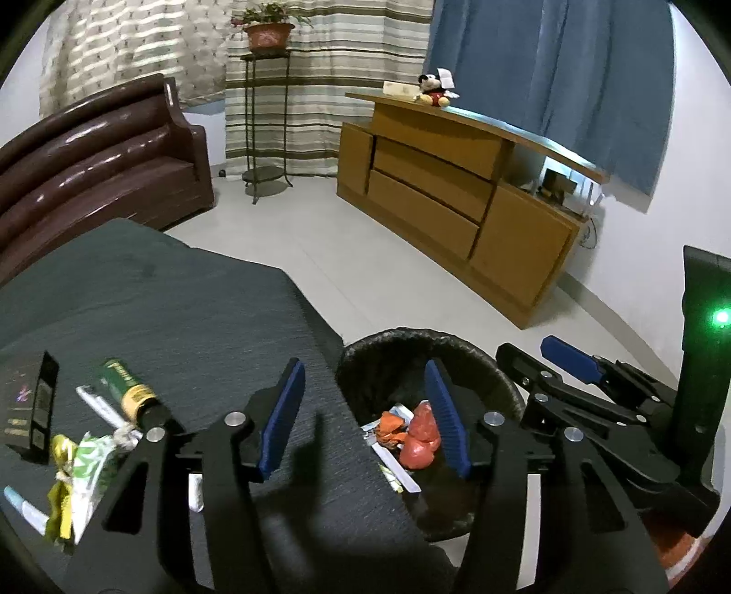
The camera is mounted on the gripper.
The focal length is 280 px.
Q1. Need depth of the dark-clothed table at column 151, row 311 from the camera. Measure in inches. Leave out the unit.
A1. 7.0

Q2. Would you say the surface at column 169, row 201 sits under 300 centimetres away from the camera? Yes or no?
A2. Yes

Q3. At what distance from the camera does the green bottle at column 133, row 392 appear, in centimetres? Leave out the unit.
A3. 11.1

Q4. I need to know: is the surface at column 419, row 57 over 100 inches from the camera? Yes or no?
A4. No

